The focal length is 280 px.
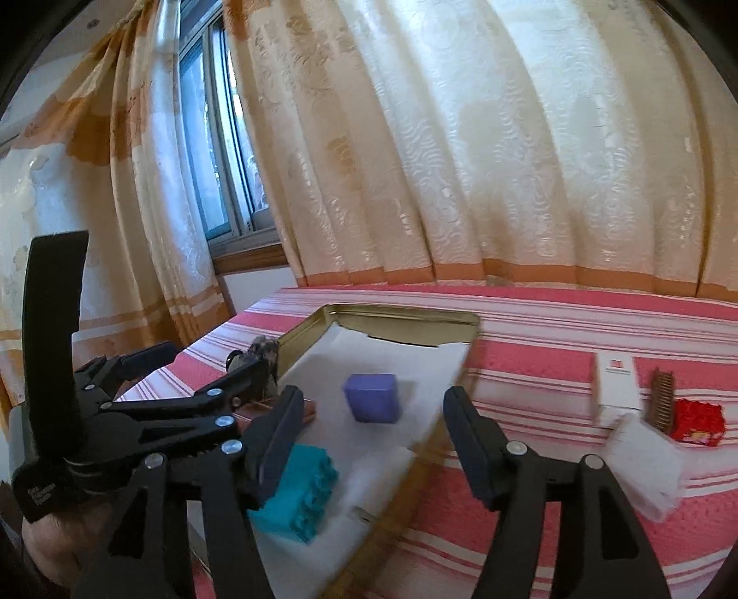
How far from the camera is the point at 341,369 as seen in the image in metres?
0.30

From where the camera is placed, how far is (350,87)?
354 mm

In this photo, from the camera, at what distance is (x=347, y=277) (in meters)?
0.59

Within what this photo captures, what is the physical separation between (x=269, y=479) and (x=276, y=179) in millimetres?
606

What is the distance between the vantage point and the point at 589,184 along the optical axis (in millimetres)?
285

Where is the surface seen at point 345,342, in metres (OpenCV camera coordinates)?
(-0.034, 0.030, 0.348)

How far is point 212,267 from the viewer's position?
868 millimetres

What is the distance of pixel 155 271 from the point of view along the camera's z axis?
0.87 m

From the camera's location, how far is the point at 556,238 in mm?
348

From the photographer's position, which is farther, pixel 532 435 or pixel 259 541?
pixel 532 435

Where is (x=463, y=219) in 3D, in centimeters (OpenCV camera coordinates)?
(14.3, -15.5, 41.0)

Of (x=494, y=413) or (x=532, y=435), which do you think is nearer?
(x=532, y=435)

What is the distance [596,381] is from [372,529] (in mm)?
213

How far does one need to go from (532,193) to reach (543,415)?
1.007 feet

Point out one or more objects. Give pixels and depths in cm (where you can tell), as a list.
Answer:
- brown comb [660, 401]
- tray [401, 318]: 31.2 cm
- white box [618, 383]
- white plug adapter [383, 479]: 17.5 cm
- clear white packet [646, 470]

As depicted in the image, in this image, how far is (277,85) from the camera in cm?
39.2

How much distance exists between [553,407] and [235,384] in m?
0.24

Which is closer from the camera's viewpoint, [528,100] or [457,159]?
[528,100]
